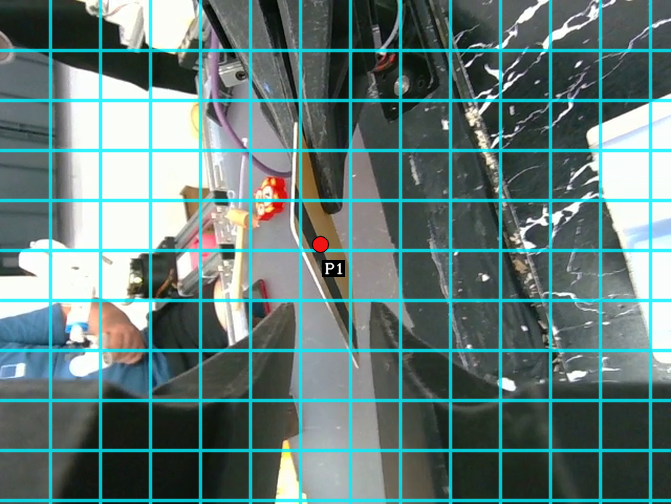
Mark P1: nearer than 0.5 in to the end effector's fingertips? no
